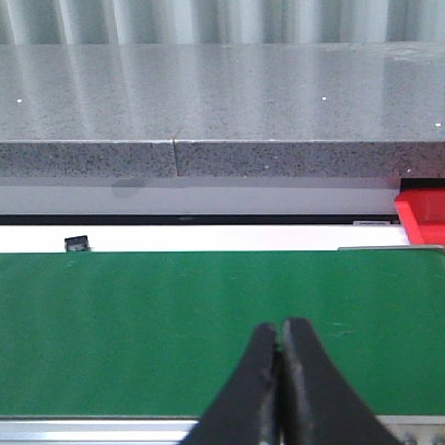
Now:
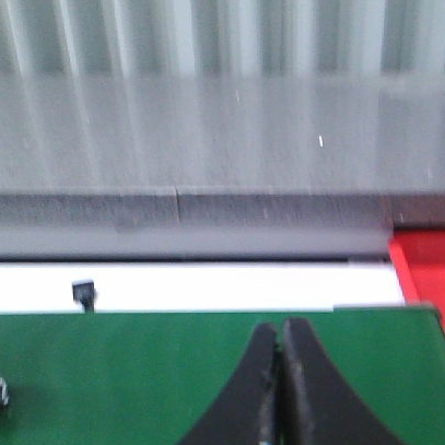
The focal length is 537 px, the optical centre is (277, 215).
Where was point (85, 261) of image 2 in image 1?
[79, 223]
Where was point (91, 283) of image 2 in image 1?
[84, 237]
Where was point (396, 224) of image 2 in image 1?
[403, 179]
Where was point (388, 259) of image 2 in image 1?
[395, 219]
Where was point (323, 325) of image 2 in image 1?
[328, 265]
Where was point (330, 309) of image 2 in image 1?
[335, 250]
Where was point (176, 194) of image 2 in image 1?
[173, 142]
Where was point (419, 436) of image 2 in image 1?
[432, 370]
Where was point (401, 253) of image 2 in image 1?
[409, 209]
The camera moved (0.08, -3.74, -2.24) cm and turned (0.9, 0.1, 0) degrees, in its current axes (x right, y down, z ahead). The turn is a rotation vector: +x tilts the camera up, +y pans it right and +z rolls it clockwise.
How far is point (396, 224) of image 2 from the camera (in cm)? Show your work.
Same point in image 1: (403, 179)
Lens distortion: small
Without the rotation = (403, 179) rotated by (-0.9, -0.1, 0) degrees = (402, 187)
Disparity in y = 187 − 224 = -37 px
Pixels from centre = 187 − 215 = -28 px
Depth = (focal length × move down − pixels from centre × move ahead) / disparity = (537 × (-3.74) − (-28) × (-2.24)) / (-37) = (-2008.38 − 62.72) / (-37) = -2071.1 / (-37) = 56.0 cm
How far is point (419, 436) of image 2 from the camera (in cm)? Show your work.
Same point in image 1: (432, 370)
Lens distortion: small
Without the rotation = (432, 370) rotated by (-0.9, -0.1, 0) degrees = (432, 379)
Disparity in y = 379 − 436 = -57 px
Pixels from centre = 379 − 215 = 164 px
Depth = (focal length × move down − pixels from centre × move ahead) / disparity = (537 × (-3.74) − 164 × (-2.24)) / (-57) = (-2008.38 − (-367.36)) / (-57) = -1641.02 / (-57) = 28.8 cm
